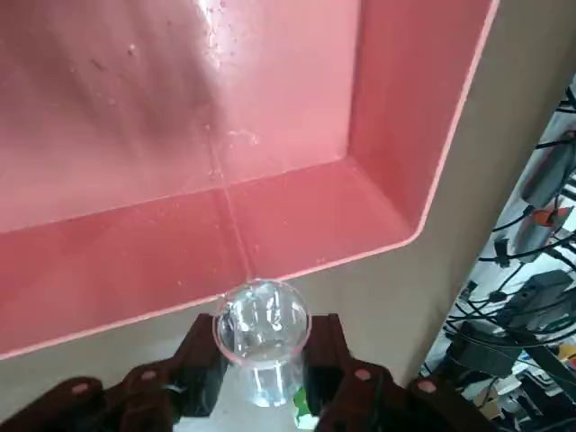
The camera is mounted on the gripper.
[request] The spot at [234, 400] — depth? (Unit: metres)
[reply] 0.592 m.
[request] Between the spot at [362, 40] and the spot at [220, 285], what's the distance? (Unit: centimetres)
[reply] 19.2 cm.
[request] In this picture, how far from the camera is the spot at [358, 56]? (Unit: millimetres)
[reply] 248 mm.
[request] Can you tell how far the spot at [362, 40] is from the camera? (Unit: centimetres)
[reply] 24.0 cm.
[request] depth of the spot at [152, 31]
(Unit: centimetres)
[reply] 20.0 cm.
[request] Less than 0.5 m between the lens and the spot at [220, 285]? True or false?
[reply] True.
